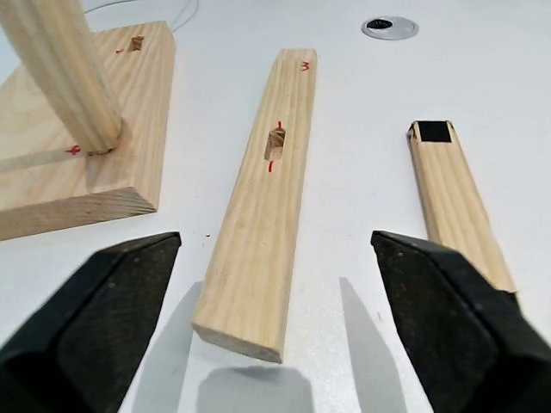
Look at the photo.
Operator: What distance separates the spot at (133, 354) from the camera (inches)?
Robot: The camera is 2.7 in from the spot at (133, 354).
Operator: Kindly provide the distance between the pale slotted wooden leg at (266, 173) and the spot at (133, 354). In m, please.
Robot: 0.103 m
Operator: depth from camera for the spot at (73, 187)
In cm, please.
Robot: The depth is 14.4 cm.
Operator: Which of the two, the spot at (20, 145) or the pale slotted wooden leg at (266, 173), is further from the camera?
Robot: The spot at (20, 145) is further.
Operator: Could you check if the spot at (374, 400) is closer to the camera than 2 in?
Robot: No.
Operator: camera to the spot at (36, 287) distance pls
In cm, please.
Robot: Estimated at 13.6 cm.
